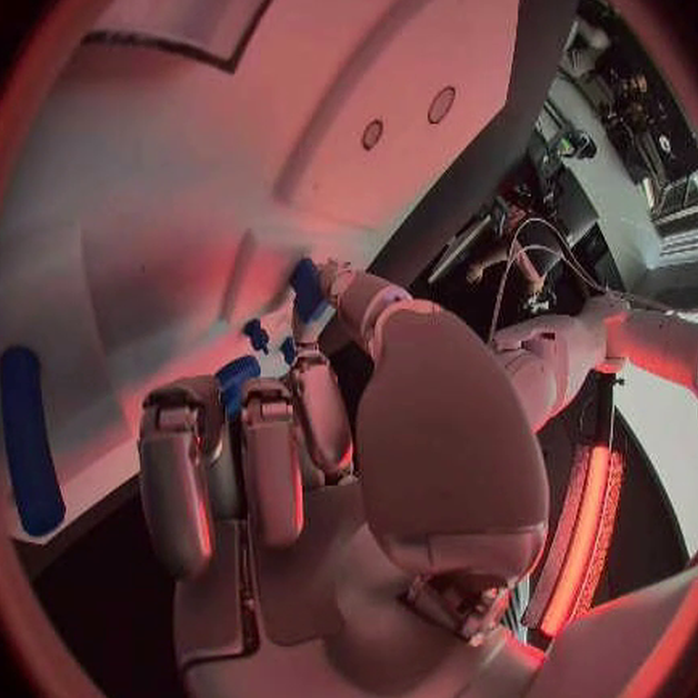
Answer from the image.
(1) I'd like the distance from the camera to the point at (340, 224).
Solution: 0.128 meters
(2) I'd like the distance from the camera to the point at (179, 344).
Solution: 0.098 meters
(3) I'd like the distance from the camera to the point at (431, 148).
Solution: 0.121 meters
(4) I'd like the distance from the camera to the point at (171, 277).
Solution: 0.068 meters
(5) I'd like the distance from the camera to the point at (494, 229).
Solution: 1.125 meters
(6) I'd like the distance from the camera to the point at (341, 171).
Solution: 0.089 meters
